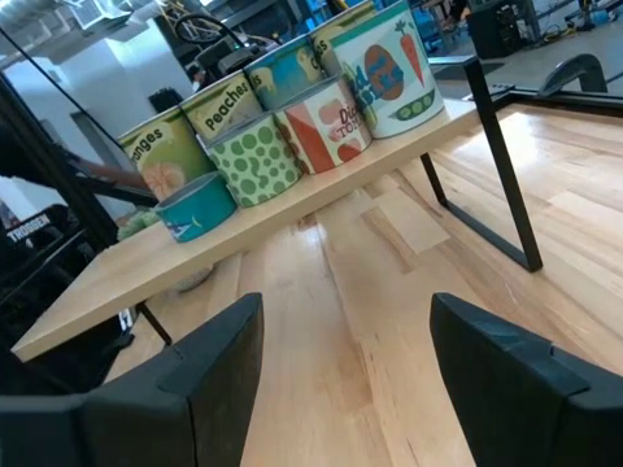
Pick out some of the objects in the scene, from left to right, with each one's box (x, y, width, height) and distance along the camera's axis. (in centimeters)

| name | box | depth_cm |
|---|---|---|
| wooden shelf | [12, 100, 468, 262] | 35.5 |
| yellow green can | [119, 106, 96, 95] | 38.9 |
| teal can | [154, 173, 82, 70] | 34.3 |

